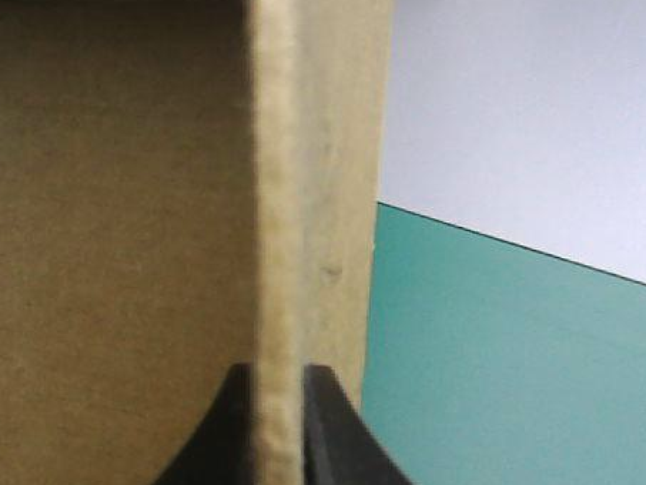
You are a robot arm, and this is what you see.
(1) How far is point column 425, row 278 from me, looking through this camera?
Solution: Point column 425, row 278 sits about 51 centimetres away.
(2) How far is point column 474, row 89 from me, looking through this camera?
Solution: Point column 474, row 89 sits about 187 centimetres away.
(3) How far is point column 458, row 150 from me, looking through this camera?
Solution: Point column 458, row 150 sits about 176 centimetres away.
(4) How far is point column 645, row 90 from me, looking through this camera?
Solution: Point column 645, row 90 sits about 181 centimetres away.
